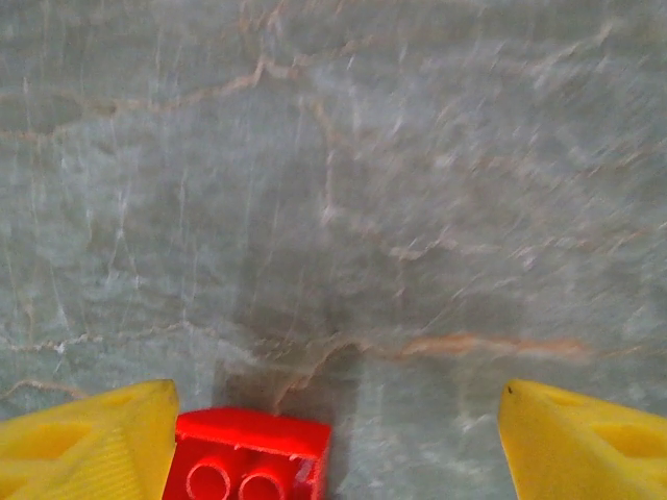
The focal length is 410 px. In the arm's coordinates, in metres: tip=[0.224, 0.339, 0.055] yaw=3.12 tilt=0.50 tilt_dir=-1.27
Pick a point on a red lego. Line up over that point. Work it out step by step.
Red lego: pixel (237, 453)
Where the gripper would land: (359, 357)
Error right in the picture ~ -0.035 m
Error up in the picture ~ -0.026 m
Picture right, in the arm's axes = (cos(yaw), sin(yaw)) = (cos(3.12), sin(3.12)) = (-1.000, 0.022)
Picture up, in the arm's axes = (-sin(yaw), cos(yaw)) = (-0.022, -1.000)
Move = error right * picture right + error up * picture up = -0.035 * (-1.000, 0.022) + (-0.026) * (-0.022, -1.000) = (0.036, 0.025) m
New position = tip + move = (0.224, 0.339) + (0.036, 0.025) = (0.260, 0.364) m
Length of the move = sqrt(0.036**2 + 0.025**2) = 0.044 m
Lined up before the move (within 0.02 m)? 0.044 >= 0.02, so no
